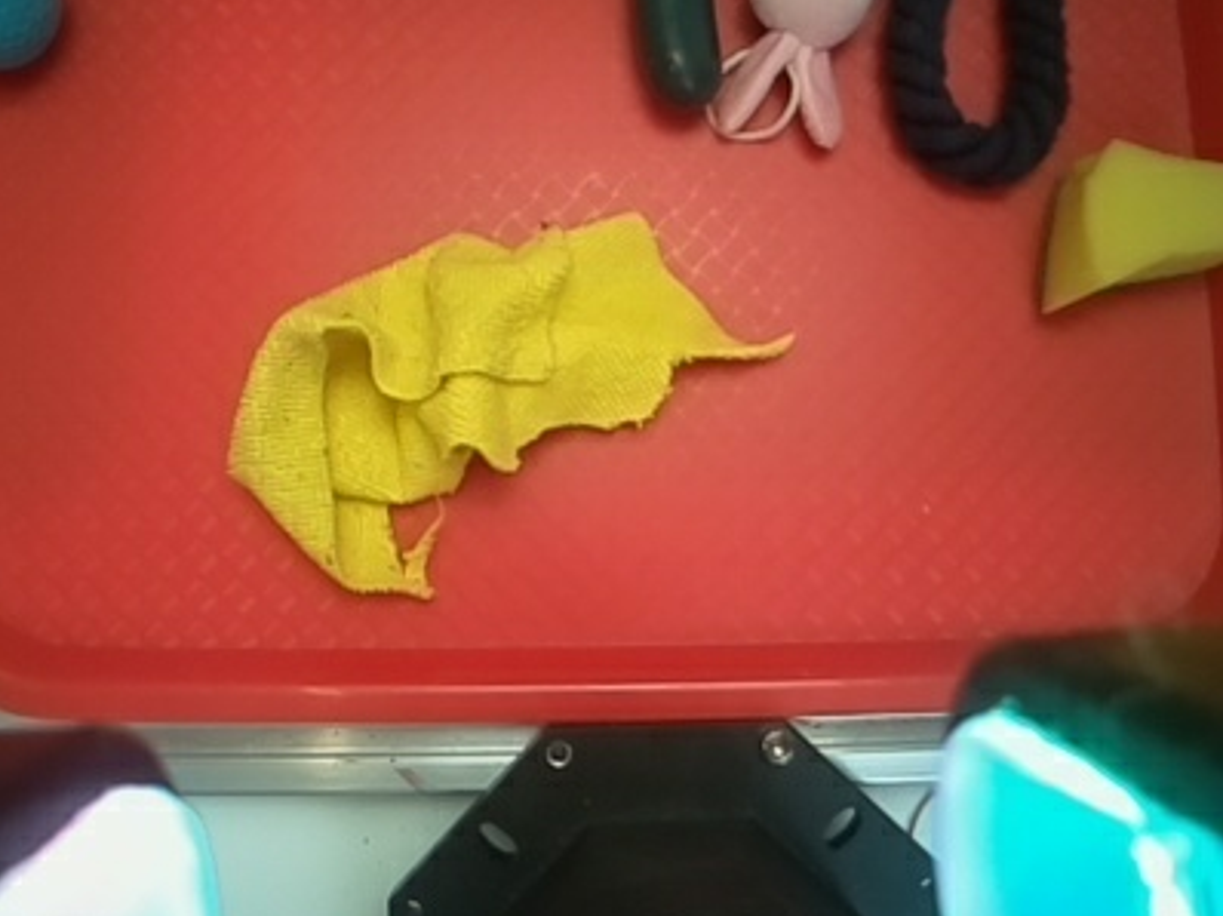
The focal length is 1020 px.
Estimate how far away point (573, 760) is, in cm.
24.9
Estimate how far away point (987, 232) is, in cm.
28.5
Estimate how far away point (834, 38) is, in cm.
27.4
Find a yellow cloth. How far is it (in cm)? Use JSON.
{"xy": [447, 398], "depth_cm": 23.8}
